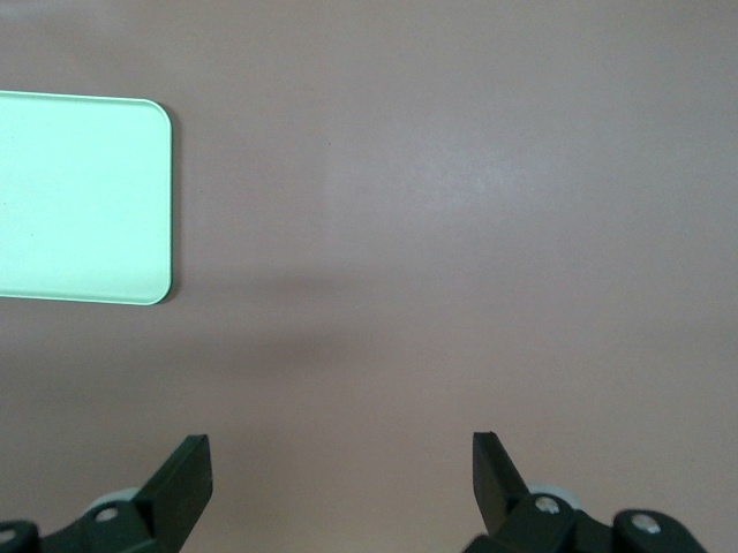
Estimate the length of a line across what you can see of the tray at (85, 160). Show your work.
Real size ≈ 26.8 cm
Edge pixels: (85, 97), (85, 301)
Size in the image = 301 - 97 = 204 px
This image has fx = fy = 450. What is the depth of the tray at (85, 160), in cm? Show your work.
Distance from the camera = focal length · real size / size in the image = 450 · 26.8 / 204 = 59.1 cm
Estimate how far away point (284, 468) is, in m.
0.637
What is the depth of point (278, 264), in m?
0.596
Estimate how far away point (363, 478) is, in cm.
63.6
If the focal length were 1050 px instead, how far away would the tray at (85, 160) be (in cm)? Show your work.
Distance from the camera = focal length · real size / size in the image = 1050 · 26.8 / 204 = 137.9 cm
